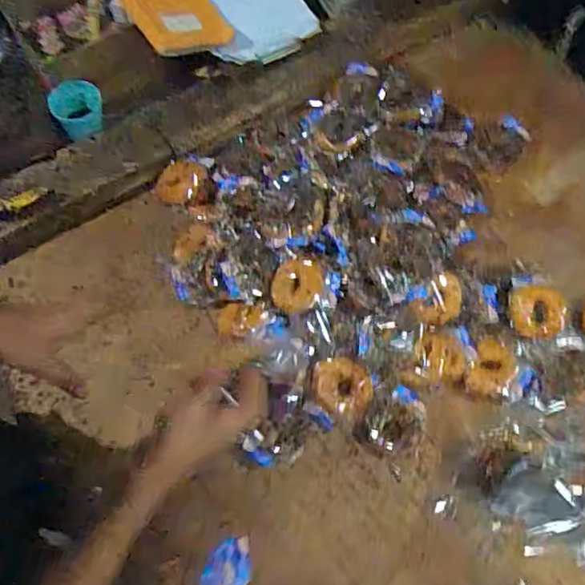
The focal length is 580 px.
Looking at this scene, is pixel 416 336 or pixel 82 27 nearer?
pixel 416 336

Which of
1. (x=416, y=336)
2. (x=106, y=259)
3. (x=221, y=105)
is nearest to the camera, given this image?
(x=416, y=336)

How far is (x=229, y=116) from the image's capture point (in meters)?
1.05

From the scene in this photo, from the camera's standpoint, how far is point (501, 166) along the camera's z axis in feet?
3.41

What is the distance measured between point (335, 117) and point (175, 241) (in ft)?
1.21

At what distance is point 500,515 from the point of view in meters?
0.81

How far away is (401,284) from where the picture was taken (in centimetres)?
88.2

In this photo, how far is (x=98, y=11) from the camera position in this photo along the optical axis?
3.573ft

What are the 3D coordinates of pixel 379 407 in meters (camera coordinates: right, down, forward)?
(0.129, 0.170, 0.862)

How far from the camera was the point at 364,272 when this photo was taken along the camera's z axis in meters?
0.89

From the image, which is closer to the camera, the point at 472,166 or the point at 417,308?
the point at 417,308

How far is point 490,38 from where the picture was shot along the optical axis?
121.9 cm

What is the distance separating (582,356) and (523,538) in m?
0.28

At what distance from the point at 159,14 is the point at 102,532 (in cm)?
84.4

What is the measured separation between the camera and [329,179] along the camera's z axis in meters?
0.95

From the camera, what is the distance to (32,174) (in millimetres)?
966

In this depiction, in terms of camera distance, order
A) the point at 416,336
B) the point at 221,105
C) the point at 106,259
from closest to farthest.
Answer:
the point at 416,336
the point at 106,259
the point at 221,105

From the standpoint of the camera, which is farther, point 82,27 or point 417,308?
point 82,27

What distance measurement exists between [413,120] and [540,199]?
0.26 metres

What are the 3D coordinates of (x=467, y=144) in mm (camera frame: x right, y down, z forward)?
(315, -266, 1048)

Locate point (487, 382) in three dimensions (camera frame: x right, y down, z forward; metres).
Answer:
(0.292, 0.135, 0.871)

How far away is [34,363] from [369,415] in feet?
1.71

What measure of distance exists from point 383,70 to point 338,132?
153 mm
